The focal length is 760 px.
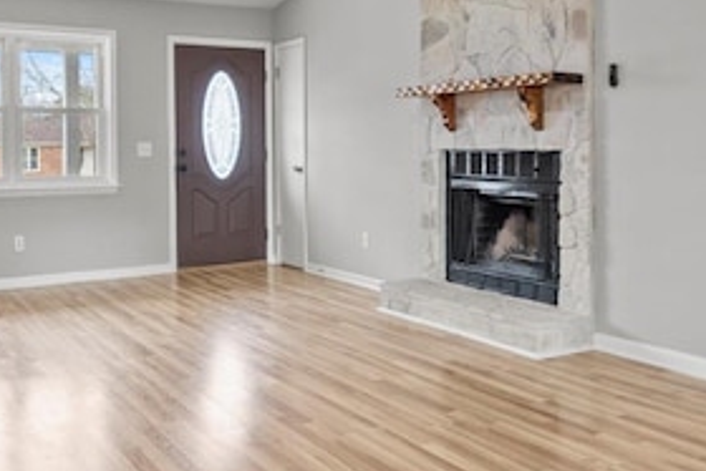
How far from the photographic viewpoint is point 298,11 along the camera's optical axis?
285 inches

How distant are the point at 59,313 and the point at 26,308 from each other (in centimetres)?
37

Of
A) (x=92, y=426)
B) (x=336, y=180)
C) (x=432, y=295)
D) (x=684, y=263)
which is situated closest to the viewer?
(x=92, y=426)

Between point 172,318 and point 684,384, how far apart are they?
3.22 meters

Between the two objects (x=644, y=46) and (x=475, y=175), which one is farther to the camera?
(x=475, y=175)

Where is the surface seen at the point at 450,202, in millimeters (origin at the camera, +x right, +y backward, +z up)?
(698, -5711, 263)

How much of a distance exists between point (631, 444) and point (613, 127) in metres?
2.00

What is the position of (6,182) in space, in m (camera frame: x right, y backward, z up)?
(-3.06, -6.43, 0.47)

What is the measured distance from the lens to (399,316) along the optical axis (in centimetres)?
546

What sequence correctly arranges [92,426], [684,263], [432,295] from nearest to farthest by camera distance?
[92,426]
[684,263]
[432,295]

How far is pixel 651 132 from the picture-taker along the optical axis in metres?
4.32

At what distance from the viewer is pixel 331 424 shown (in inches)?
133

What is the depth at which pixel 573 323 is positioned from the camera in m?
4.60

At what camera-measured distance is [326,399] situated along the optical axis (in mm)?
3705

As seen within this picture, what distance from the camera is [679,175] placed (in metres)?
4.21

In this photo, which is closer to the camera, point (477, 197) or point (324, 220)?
point (477, 197)

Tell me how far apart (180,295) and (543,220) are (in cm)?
295

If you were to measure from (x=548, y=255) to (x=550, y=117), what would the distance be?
34.7 inches

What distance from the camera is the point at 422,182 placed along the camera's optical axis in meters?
5.89

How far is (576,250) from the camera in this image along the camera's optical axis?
4.73 metres

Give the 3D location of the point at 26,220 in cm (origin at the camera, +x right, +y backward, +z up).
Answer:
(-291, -654, 14)

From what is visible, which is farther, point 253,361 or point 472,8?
point 472,8

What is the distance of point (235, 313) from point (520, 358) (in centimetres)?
209
